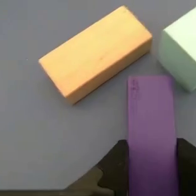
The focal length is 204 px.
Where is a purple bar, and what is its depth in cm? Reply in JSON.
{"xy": [151, 119], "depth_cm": 10.5}
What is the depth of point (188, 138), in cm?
11.2
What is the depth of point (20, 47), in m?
0.13
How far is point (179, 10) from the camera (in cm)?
13.4
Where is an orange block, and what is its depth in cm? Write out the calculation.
Location: (96, 53)
Edges: (54, 83), (140, 22)
Apparent size = √((140 - 54)² + (83 - 22)²) = 105 px
Real size ≈ 5.7 cm
Distance from the camera = focal length × real size / apparent size = 204 × 5.7 / 105 = 11.1 cm
